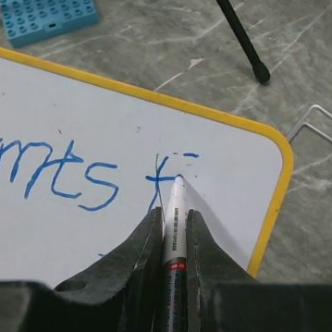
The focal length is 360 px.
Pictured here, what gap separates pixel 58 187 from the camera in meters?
0.230

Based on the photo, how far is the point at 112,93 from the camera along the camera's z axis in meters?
0.217

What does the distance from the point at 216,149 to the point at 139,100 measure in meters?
0.053

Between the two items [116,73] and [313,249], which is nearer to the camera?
[313,249]

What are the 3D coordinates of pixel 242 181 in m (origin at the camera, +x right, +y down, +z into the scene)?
(0.041, 0.008, 0.193)

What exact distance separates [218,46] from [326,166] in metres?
0.219

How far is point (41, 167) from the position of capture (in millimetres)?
232

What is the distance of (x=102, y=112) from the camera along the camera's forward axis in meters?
0.218

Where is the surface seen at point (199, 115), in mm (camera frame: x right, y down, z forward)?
(19, -28, 203)

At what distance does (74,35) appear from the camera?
0.531 meters

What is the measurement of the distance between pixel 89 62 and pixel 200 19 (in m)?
0.170

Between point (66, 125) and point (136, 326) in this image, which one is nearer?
point (136, 326)

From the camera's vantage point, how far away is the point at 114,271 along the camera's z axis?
86mm

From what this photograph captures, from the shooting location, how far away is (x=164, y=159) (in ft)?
0.682

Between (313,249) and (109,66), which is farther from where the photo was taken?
(109,66)

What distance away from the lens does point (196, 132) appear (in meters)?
0.202

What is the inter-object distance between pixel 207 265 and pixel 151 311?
27mm
